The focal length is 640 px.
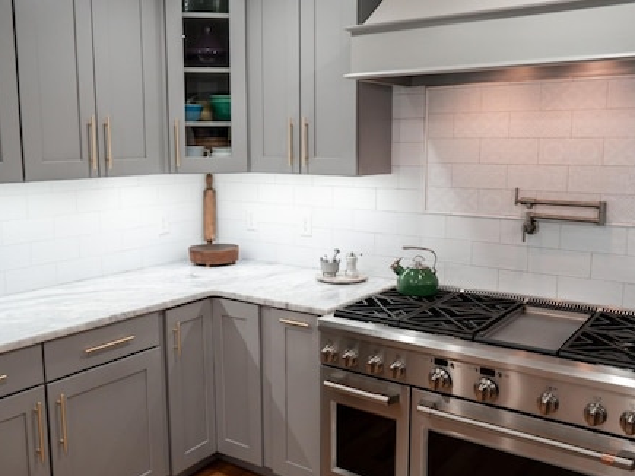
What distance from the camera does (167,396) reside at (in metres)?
2.82

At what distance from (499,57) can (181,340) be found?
1.75m

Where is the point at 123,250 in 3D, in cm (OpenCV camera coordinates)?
(-101, 6, 334)

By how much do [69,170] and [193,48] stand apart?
0.88 metres

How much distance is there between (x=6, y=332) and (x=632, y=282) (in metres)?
2.39

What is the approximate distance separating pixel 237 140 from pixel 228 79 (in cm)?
31

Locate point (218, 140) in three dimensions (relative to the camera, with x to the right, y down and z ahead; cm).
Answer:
(-50, -49, 321)

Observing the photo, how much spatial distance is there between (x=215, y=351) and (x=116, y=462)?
2.09 ft

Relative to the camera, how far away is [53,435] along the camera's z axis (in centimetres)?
237

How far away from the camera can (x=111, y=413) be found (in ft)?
8.47

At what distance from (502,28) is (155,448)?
220cm

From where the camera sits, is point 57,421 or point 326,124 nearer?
point 57,421

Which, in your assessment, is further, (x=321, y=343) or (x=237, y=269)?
(x=237, y=269)

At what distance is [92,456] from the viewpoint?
99.5 inches

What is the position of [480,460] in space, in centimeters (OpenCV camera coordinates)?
(57, 78, 226)

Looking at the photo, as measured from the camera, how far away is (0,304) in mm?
2677

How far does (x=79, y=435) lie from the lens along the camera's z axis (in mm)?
2465

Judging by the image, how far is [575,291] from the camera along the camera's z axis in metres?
2.70

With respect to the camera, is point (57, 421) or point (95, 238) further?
point (95, 238)

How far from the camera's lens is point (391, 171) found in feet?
10.2

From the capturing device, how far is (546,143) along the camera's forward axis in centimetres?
267
